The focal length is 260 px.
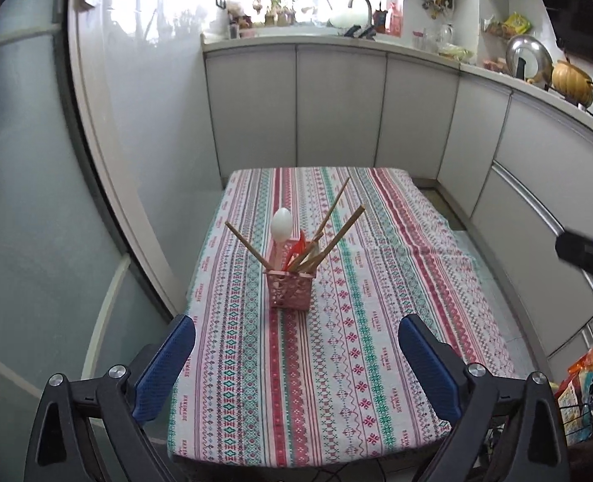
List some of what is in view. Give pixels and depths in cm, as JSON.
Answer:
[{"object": "white plastic spoon", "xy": [281, 222], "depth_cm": 39.9}, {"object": "pink perforated plastic holder", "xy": [287, 291], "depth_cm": 39.8}, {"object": "striped patterned tablecloth", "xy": [347, 338], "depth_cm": 38.8}]

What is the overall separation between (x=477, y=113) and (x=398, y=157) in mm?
504

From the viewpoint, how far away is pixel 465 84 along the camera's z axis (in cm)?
86.3

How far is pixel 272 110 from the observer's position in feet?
3.475

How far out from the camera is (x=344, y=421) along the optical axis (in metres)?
0.283

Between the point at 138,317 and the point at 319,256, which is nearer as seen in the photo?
the point at 319,256

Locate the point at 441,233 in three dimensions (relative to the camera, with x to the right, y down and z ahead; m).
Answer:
(0.372, -0.021, 0.581)

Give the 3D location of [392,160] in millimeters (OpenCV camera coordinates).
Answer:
(506, -430, 1239)

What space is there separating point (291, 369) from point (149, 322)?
0.926 ft

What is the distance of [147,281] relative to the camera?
39.3 centimetres

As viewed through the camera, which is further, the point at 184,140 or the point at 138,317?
the point at 184,140

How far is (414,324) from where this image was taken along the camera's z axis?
96 millimetres

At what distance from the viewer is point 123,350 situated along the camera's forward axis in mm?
307

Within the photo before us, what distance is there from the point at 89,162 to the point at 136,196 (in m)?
0.122

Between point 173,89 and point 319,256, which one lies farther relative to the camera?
point 173,89

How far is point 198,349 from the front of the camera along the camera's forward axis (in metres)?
0.364

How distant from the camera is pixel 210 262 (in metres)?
0.506

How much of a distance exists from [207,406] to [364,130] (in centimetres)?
123.0
